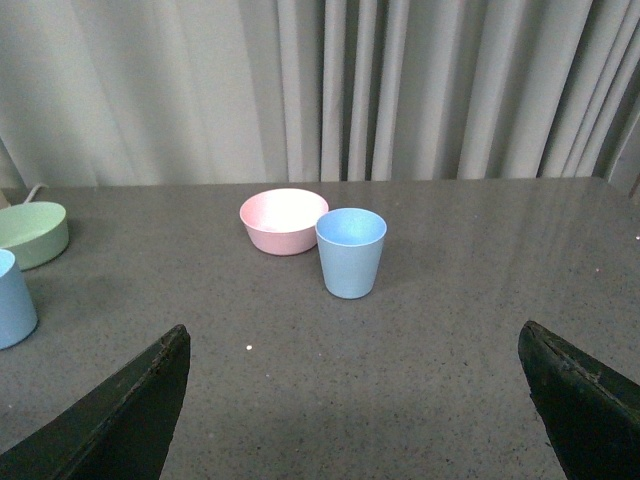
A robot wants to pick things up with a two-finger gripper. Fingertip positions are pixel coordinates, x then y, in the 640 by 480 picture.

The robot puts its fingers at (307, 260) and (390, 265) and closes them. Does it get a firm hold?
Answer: Yes

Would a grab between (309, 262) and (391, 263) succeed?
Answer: Yes

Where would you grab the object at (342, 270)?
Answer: [[312, 263], [389, 263]]

